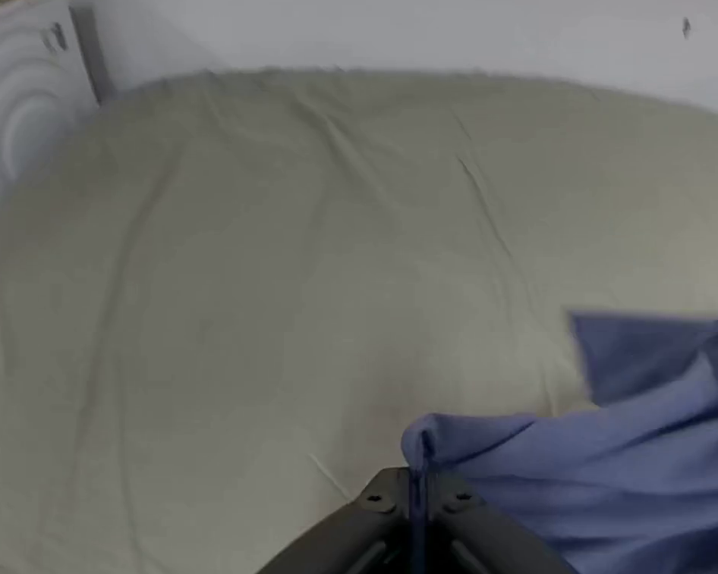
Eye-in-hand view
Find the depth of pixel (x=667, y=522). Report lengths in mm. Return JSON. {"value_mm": 217}
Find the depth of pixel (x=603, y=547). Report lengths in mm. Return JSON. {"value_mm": 220}
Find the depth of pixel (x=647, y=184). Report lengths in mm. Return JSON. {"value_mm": 558}
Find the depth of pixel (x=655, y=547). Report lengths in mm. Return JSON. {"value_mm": 209}
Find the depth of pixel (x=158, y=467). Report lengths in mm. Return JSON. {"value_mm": 315}
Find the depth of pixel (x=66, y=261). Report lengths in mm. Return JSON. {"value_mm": 522}
